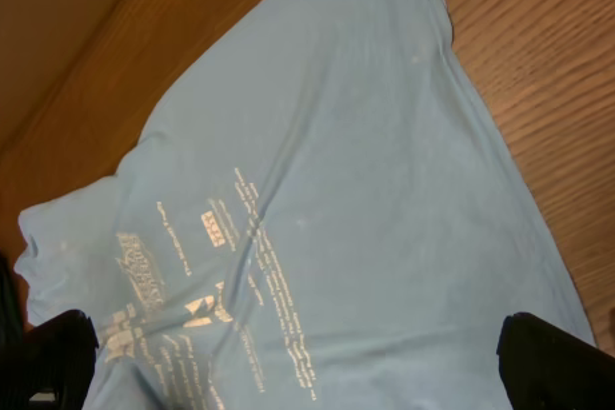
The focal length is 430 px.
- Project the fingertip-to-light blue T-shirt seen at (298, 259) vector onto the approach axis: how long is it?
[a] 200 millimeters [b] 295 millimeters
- b
